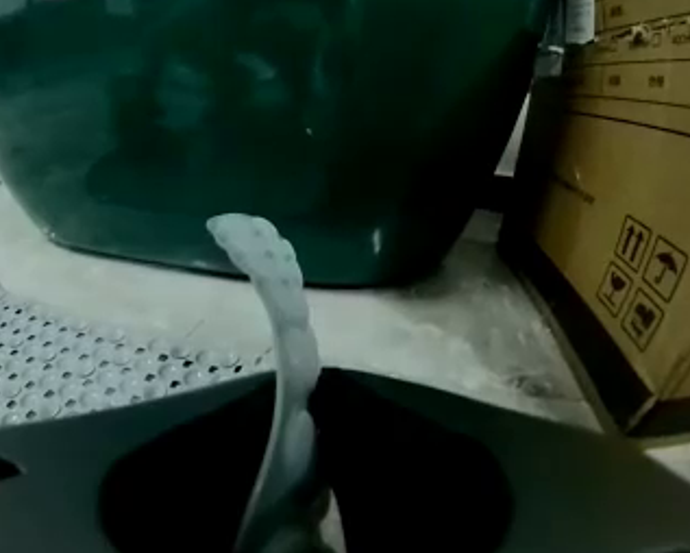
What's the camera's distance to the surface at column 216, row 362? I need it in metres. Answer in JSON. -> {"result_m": 0.316}
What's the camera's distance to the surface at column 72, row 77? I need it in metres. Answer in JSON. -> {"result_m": 0.237}
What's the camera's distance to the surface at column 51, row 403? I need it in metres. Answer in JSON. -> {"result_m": 0.231}
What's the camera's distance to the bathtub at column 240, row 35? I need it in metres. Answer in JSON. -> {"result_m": 0.231}
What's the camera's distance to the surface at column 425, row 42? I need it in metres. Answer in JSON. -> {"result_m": 0.254}
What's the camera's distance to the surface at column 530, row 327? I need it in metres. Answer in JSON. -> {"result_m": 0.426}
